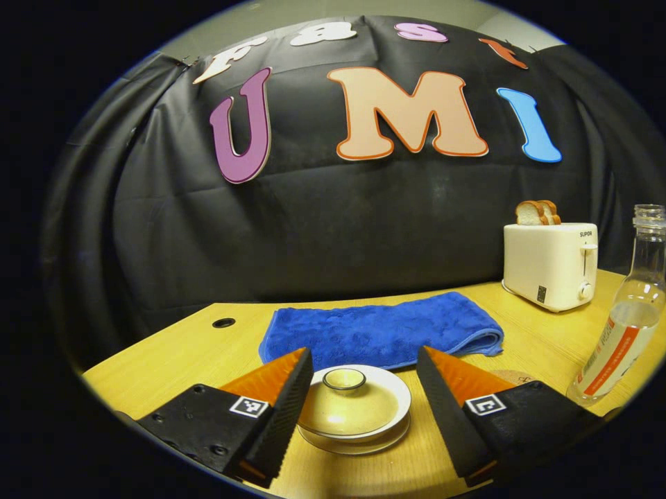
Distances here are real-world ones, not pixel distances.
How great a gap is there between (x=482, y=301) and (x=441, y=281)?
0.391 feet

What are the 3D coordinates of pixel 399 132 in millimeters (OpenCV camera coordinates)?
(130, -280, 387)

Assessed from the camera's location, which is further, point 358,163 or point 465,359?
point 358,163

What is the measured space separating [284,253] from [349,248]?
0.152m

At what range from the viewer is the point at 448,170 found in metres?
0.393

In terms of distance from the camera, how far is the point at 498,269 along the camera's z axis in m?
0.418

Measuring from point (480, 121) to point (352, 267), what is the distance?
0.506 metres

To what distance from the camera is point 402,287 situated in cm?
48.1

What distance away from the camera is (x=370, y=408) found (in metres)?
0.102

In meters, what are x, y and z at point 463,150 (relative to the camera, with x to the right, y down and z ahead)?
(0.273, -0.249, 0.375)

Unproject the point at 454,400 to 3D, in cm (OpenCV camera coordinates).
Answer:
(5.1, 7.6, 6.5)

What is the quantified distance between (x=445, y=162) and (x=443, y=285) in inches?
12.50

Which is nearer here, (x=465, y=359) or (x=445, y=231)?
(x=465, y=359)

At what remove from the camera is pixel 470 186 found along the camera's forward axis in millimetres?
390

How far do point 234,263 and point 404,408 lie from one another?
535 mm

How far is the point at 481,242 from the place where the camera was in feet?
1.352

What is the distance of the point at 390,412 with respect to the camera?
9.8 centimetres

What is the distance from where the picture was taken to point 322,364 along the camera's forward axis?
0.746 feet

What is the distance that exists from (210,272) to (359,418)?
0.579 meters

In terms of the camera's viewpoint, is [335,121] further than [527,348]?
Yes

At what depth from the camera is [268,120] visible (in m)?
0.361
